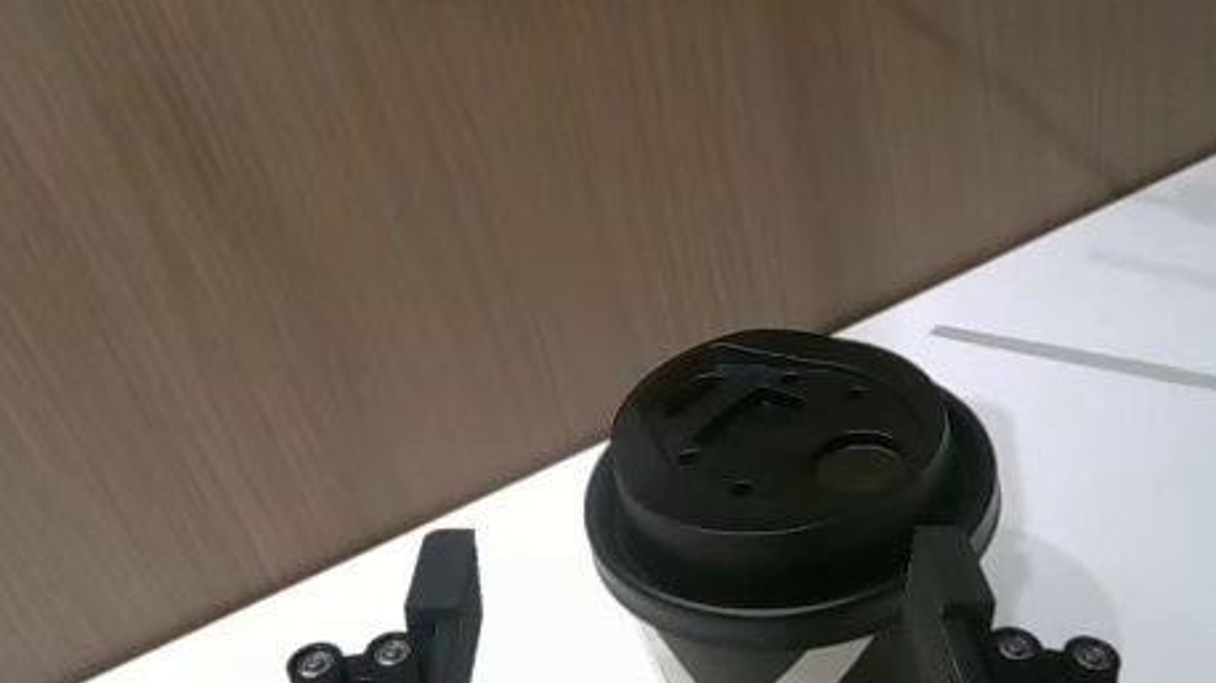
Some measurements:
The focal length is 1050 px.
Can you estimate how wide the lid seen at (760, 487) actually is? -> 8.5 cm
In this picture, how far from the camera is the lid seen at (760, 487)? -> 20.1 cm
